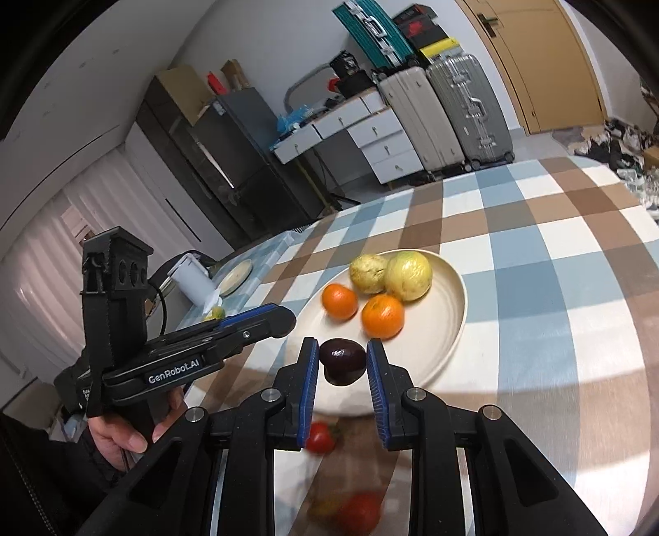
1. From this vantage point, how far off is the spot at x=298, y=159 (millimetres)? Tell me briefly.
In camera coordinates, the spot at x=298, y=159 has a depth of 1931 millimetres.
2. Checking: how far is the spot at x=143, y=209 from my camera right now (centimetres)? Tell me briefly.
In camera coordinates, the spot at x=143, y=209 has a depth of 253.9 centimetres.
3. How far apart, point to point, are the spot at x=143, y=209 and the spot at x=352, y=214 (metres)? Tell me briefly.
The estimated distance from the spot at x=352, y=214 to the spot at x=143, y=209 is 3.470 metres.
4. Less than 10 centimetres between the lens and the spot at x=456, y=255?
Nope
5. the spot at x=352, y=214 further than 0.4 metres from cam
Yep
